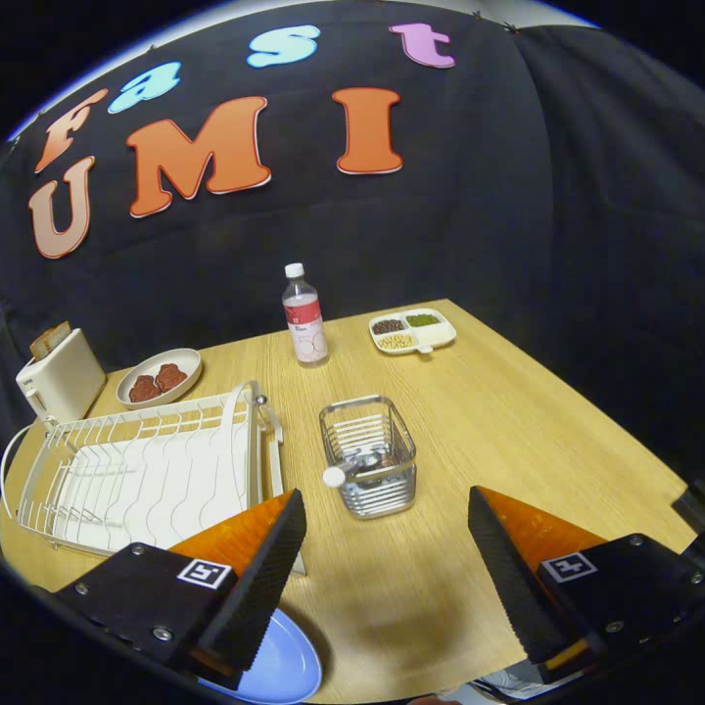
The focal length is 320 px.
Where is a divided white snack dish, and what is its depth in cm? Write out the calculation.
Position in the image: (413, 331)
Endpoints: (371, 337), (453, 327)
Size in the image = sqrt((453 - 371)^2 + (337 - 327)^2) = 83 px
Actual size ≈ 15.3 cm
Distance from the camera = focal length * actual size / size in the image = 320 * 15.3 / 83 = 59.0 cm
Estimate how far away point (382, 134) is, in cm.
53.9
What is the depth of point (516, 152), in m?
0.589
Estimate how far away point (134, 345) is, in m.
0.660
